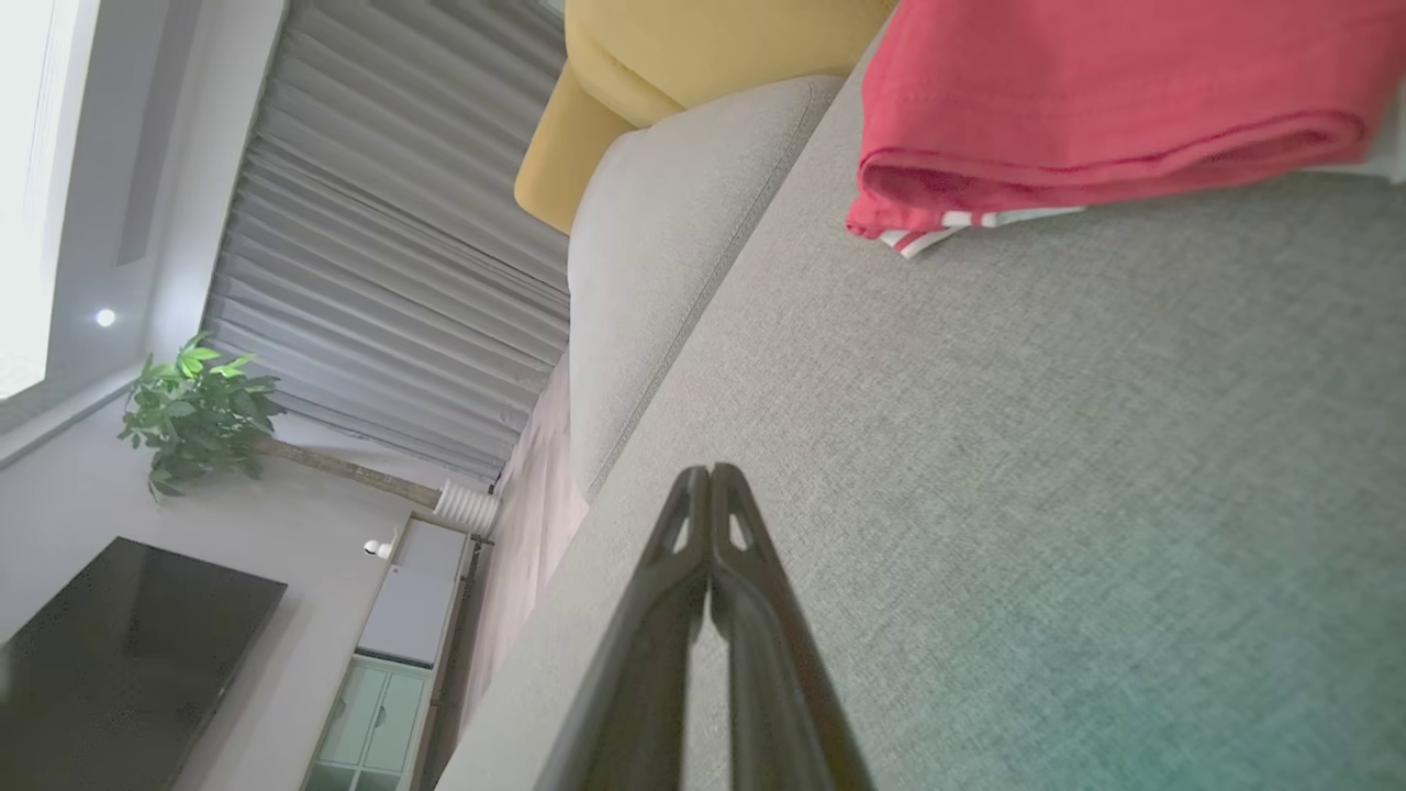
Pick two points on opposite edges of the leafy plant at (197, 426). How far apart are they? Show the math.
Real span ≈ 70.1 cm
Opposite edges: (170, 495), (222, 365)
Apparent span = √((222 − 170)² + (495 − 365)²) = 140 px
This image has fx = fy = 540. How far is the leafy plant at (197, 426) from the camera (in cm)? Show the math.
Distance from the camera = focal length × real span ÷ apparent span = 540 × 70.1 ÷ 140 = 270.4 cm
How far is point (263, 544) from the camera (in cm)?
264.4
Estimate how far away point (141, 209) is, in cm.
265.2
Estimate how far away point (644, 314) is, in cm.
61.9
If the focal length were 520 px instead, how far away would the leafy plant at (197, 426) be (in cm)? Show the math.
Distance from the camera = focal length × real span ÷ apparent span = 520 × 70.1 ÷ 140 = 260.4 cm
